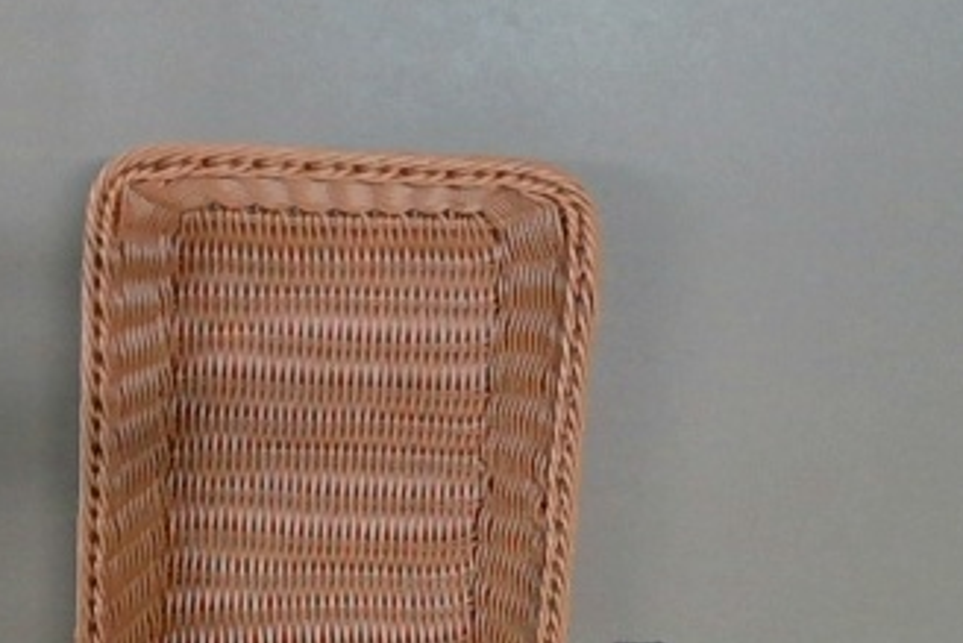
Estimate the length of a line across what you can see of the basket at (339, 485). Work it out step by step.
True size ≈ 24.2 cm
Edges: (81, 477), (574, 489)
Apparent size = √((574 - 81)² + (489 - 477)²) = 493 px
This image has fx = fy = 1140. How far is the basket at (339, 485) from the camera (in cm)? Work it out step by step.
Distance from the camera = focal length · true size / apparent size = 1140 · 24.2 / 493 = 56.0 cm
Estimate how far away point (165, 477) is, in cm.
60.2
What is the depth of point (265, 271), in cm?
59.5
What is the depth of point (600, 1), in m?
0.589
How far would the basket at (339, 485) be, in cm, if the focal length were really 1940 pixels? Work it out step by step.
Distance from the camera = focal length · true size / apparent size = 1940 · 24.2 / 493 = 95.2 cm
